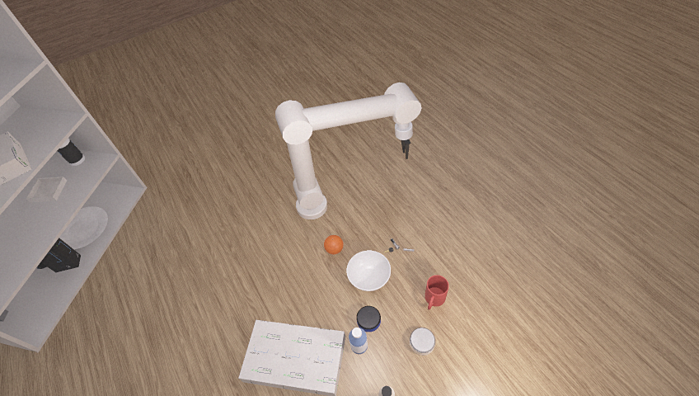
Give the depth of the mug at <438, 288> relative to the camera. In m, please.
Answer: about 1.47 meters
depth of the bottle at <358, 341>
In m, please.
Answer: about 1.27 meters
Which would the camera see as farther away: the can at <368, 318> or the point at <250, 25>?
Answer: the point at <250, 25>
Judge whether the bowl at <368, 271> lies more than 3 meters away from the camera. True or false?
Answer: false
